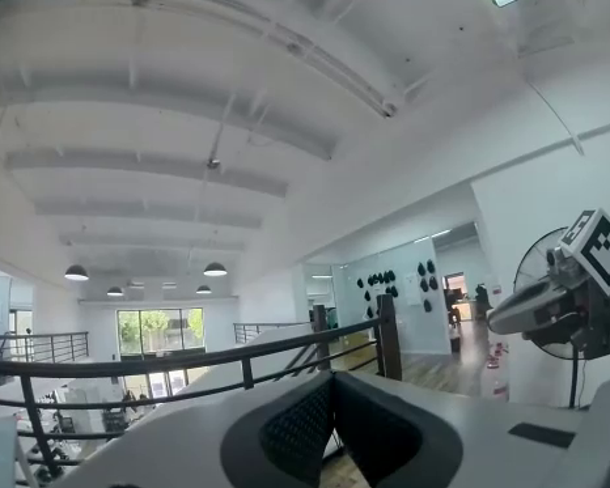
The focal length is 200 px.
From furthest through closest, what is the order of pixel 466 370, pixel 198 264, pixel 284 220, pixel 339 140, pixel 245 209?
pixel 198 264, pixel 245 209, pixel 284 220, pixel 339 140, pixel 466 370

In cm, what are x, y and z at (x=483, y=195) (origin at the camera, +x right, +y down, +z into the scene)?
(159.2, -50.7, 139.1)

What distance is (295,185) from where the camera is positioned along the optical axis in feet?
13.670

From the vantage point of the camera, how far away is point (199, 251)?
6.310 metres

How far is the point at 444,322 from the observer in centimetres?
303.4

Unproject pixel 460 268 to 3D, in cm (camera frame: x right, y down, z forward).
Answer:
(501.5, 66.8, 526.6)

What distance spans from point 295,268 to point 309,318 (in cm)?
122.2

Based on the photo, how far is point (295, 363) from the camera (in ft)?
8.978

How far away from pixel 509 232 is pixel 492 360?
1.256m

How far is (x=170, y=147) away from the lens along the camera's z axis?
2.889 metres

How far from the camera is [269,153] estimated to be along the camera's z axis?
11.137 ft

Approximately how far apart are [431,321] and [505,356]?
2217mm

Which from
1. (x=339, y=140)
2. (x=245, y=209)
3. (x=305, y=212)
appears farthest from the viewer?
(x=245, y=209)

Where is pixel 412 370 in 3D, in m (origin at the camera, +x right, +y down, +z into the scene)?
(1.737, 2.040, 2.505)

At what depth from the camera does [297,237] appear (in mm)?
3910

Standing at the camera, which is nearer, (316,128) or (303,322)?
(316,128)

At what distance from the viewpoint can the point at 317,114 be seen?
2.625 m

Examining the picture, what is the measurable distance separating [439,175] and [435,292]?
2.588 metres

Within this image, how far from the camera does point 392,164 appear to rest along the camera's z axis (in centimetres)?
224.2

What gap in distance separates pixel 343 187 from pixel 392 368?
8.420 ft

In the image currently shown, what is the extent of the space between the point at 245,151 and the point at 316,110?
1.374 m

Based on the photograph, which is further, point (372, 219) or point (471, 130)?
point (372, 219)
